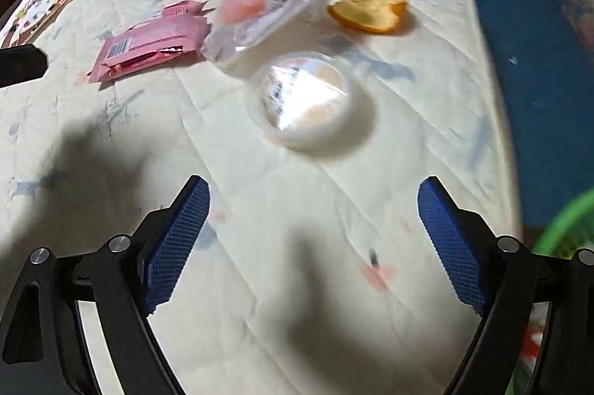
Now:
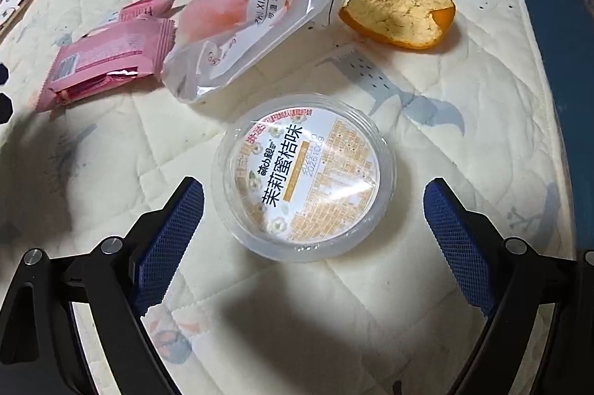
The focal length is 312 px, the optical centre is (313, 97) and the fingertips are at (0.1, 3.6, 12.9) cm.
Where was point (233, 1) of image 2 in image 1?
out of view
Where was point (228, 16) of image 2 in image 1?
[253, 7]
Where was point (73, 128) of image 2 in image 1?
[123, 93]
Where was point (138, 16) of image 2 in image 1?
[178, 13]
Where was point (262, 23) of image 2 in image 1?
[277, 10]
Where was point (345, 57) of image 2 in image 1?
[332, 39]
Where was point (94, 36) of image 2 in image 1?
[140, 27]
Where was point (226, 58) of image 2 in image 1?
[252, 33]
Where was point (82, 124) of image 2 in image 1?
[131, 90]
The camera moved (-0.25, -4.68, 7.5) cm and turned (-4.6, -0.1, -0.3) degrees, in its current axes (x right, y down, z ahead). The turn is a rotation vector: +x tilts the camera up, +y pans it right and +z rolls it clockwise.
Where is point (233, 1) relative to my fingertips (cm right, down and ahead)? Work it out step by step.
In image 1: out of view, so can't triangulate
Depth by eye ≈ 14.5 cm
Right of the camera ≈ -4.0 cm
Down from the camera ≈ -4.7 cm
From the fingertips = (right, down, depth) - fingertips = (-4.0, -4.7, 14.5) - (0.1, 3.6, 12.9) = (-4.1, -8.3, 1.6) cm
If I closed now, would that point be between the fingertips? no
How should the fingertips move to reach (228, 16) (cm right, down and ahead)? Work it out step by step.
In image 1: (253, 7)
Lens distortion: too large to triangulate
Depth by eye ≈ 14.8 cm
Right of the camera ≈ -4.3 cm
Down from the camera ≈ -4.0 cm
From the fingertips = (right, down, depth) - fingertips = (-4.3, -4.0, 14.8) - (0.1, 3.6, 12.9) = (-4.4, -7.6, 1.9) cm
If I closed now, would that point be between the fingertips? no
